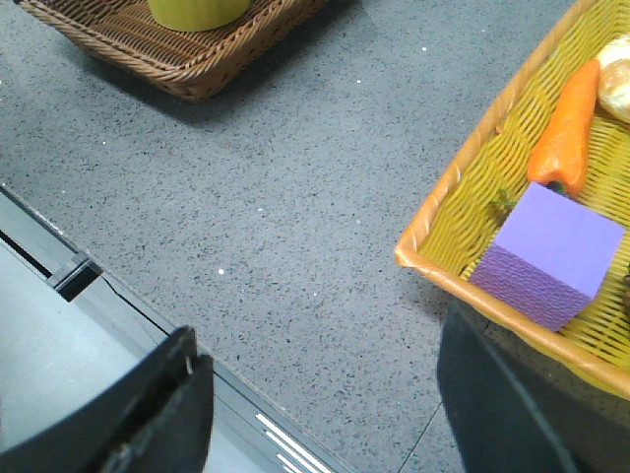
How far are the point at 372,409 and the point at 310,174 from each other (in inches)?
7.75

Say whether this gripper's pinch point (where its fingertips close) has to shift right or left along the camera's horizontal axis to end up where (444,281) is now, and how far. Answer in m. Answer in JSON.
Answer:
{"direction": "right", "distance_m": 0.071}

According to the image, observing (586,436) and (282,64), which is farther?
(282,64)

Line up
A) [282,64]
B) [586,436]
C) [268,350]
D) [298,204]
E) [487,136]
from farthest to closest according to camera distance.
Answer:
[282,64], [298,204], [487,136], [268,350], [586,436]

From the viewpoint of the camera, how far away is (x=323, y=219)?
0.387 metres

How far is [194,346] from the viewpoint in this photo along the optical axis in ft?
0.343

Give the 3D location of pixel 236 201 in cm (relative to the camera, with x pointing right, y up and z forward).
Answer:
(-6.2, 1.9, 40.0)

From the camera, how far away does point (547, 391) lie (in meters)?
0.080

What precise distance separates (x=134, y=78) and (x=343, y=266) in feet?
0.995

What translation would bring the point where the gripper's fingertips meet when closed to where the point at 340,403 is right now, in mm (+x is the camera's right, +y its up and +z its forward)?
(15, -80, 189)

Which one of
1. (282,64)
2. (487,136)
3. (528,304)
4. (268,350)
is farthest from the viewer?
(282,64)

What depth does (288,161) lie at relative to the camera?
0.424 m

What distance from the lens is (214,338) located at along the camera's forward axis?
33.3cm

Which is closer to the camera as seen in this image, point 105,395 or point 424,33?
point 105,395

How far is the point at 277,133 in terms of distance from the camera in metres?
0.444

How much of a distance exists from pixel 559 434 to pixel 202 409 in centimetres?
7.3

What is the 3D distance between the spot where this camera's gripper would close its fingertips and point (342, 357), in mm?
213

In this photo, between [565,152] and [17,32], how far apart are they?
1.890 ft

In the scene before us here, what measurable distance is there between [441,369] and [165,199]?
0.332 meters

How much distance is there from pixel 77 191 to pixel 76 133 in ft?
0.237

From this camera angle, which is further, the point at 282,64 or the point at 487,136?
the point at 282,64

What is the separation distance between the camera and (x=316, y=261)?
1.197 feet

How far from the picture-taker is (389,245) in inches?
14.58

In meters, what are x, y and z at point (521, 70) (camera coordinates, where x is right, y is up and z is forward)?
(0.168, 0.124, 0.391)

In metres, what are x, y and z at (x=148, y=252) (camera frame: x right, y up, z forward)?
(-0.126, -0.021, 0.375)

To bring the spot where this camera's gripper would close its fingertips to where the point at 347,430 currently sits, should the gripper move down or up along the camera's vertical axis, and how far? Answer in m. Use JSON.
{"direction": "down", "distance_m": 0.092}

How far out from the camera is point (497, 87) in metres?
0.470
